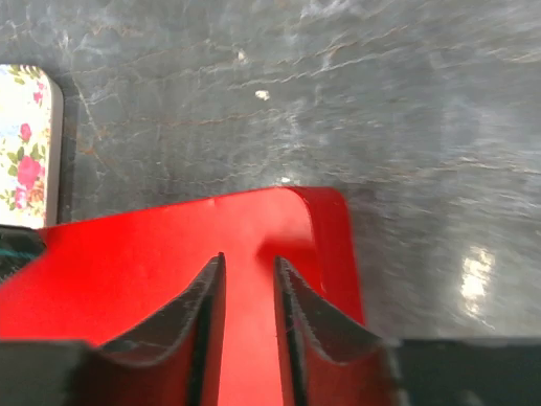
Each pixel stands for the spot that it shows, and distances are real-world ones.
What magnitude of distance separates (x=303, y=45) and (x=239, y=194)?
0.108m

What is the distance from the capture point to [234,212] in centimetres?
16.4

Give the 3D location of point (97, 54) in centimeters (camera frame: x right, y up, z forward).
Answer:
(-11.9, 10.2, 27.8)

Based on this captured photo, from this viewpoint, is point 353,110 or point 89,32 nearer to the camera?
point 353,110

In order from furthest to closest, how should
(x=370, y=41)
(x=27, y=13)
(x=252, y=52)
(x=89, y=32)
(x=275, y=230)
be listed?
1. (x=27, y=13)
2. (x=89, y=32)
3. (x=252, y=52)
4. (x=370, y=41)
5. (x=275, y=230)

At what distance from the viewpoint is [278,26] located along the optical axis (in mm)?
231

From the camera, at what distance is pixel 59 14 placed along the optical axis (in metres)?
0.290

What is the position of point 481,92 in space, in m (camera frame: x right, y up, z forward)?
(0.099, 0.052, 0.195)

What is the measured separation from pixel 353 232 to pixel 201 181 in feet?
0.318

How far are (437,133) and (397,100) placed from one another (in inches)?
1.02

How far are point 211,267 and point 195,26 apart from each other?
0.176 meters

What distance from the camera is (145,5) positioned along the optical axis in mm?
262

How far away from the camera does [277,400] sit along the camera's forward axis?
16.1cm

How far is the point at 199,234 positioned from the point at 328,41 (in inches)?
5.01

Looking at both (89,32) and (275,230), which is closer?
(275,230)

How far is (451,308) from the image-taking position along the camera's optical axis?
20.3cm

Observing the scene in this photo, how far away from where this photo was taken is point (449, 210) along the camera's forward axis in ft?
0.663

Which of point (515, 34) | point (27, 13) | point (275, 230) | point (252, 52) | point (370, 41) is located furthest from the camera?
point (27, 13)

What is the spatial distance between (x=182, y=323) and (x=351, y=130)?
159mm

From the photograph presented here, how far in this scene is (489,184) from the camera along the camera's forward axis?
196 millimetres

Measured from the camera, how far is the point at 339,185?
221 mm

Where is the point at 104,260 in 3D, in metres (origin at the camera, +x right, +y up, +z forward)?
(-0.079, -0.027, 0.191)
